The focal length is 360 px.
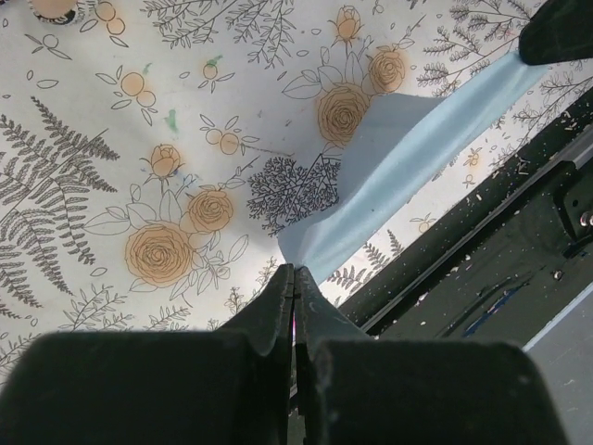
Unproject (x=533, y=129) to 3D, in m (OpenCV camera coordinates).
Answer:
(0.187, -0.077, 0.284)

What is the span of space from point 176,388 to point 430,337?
1.004 feet

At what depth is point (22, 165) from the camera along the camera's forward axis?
191 millimetres

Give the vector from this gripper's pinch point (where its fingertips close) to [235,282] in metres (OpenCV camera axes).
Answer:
(-0.039, 0.018, 0.091)

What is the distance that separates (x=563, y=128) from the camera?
0.30 metres

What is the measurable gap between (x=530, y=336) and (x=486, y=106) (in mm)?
283

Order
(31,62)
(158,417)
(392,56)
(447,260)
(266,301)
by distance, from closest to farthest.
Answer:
(158,417) < (266,301) < (31,62) < (392,56) < (447,260)

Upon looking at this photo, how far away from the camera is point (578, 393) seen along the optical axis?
37.4 cm

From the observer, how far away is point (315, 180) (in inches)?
9.48

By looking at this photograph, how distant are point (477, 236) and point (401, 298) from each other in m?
0.08

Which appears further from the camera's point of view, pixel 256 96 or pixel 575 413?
pixel 575 413

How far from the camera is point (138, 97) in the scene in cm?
20.0

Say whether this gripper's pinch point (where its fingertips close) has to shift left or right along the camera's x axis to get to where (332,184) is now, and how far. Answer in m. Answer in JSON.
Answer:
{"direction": "right", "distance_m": 0.025}

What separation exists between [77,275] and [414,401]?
0.751 feet

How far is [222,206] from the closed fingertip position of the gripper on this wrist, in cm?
9.5

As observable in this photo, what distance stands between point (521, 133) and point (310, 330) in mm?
281

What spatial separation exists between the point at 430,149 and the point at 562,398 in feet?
1.23

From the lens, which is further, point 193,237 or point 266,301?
point 193,237

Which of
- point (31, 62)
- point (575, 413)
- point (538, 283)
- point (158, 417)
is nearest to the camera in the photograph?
point (158, 417)

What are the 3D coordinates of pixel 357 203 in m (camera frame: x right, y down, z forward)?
(0.025, -0.009, 0.151)

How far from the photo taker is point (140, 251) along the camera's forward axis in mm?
218

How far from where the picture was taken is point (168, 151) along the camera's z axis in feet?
0.69

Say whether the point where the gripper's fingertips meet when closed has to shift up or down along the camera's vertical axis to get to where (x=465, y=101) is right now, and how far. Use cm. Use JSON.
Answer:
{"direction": "up", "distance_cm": 6.7}

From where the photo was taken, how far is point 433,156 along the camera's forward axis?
148 millimetres

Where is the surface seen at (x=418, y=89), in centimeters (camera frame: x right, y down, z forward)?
(8.3, -9.4, 24.8)

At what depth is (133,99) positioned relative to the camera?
19.9 centimetres

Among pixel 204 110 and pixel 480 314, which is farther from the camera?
pixel 480 314
